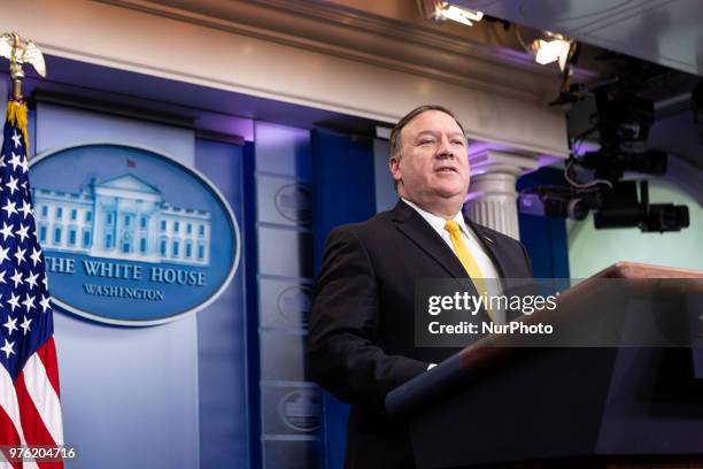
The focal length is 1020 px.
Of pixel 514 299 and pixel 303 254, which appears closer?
pixel 514 299

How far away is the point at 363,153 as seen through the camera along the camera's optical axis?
5.06 m

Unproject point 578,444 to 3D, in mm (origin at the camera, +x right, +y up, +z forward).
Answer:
(220, -203, 990)

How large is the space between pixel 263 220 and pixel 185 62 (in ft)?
2.79

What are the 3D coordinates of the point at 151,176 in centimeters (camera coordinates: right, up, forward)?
(-88, 26, 449)

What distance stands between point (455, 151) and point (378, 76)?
9.43 ft

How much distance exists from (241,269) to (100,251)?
75cm

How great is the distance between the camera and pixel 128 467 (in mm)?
4160

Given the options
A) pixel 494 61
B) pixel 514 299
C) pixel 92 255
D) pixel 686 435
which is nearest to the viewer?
pixel 686 435

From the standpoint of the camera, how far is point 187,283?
4.48 metres

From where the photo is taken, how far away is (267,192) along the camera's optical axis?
15.8ft

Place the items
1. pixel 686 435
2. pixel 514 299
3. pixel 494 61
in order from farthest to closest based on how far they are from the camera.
pixel 494 61, pixel 514 299, pixel 686 435

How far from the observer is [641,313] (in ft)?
3.33

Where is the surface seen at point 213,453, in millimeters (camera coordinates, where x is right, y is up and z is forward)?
(-608, -961, 4480)

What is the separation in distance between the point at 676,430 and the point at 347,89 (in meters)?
3.91

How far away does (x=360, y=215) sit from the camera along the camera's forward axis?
4949 millimetres

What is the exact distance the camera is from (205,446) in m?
4.47

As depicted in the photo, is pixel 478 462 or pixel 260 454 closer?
pixel 478 462

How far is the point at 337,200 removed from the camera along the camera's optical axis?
4.89m

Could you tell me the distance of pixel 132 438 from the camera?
165 inches

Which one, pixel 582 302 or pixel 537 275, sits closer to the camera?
pixel 582 302

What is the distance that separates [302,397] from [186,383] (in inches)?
21.9

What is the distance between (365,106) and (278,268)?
87 centimetres
